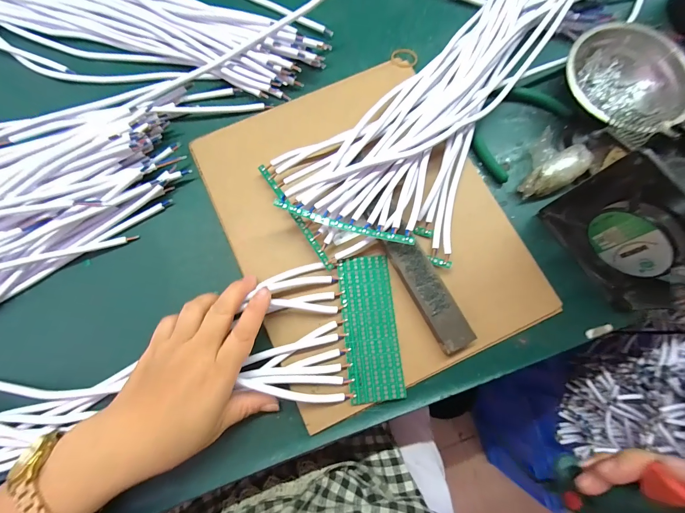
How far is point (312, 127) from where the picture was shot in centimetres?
33.0

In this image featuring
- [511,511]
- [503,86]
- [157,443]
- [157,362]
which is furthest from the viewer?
[511,511]

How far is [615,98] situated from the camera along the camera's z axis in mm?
343

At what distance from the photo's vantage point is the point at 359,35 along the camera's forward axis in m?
0.369

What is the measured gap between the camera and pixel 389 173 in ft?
0.956

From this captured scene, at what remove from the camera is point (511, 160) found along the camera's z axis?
1.100ft

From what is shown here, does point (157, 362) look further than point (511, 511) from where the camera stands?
No

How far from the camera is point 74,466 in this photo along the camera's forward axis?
0.199 meters

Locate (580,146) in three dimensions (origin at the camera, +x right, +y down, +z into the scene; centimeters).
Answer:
(23.7, -10.9, 31.1)

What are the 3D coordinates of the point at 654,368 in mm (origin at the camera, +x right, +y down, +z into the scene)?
(453, 162, 452)

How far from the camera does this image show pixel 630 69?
0.351m

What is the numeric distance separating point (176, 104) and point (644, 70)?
51.6cm

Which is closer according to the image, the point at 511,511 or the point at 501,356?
the point at 501,356

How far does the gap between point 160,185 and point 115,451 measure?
0.227 m

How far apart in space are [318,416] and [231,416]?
71mm

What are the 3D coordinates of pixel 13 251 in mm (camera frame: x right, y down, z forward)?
(-305, -5, 289)

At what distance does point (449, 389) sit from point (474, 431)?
0.924 meters

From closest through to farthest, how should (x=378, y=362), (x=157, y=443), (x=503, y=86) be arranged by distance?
(x=157, y=443)
(x=378, y=362)
(x=503, y=86)

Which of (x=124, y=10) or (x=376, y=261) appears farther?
(x=124, y=10)

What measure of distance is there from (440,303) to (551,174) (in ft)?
0.558

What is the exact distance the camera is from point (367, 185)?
288mm

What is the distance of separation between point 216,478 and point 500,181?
1.259ft

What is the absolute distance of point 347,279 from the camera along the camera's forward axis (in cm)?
29.2
